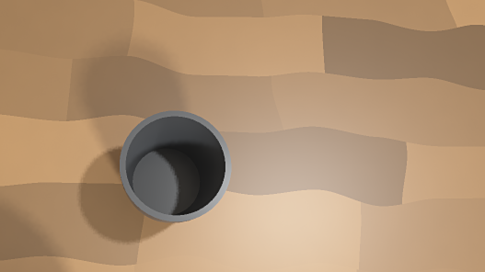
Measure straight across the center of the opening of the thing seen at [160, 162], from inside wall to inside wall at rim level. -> 4.6 centimetres.
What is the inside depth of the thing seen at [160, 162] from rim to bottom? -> 5.1 centimetres.
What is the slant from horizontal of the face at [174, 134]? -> 84°.
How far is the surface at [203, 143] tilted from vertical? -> 5°.
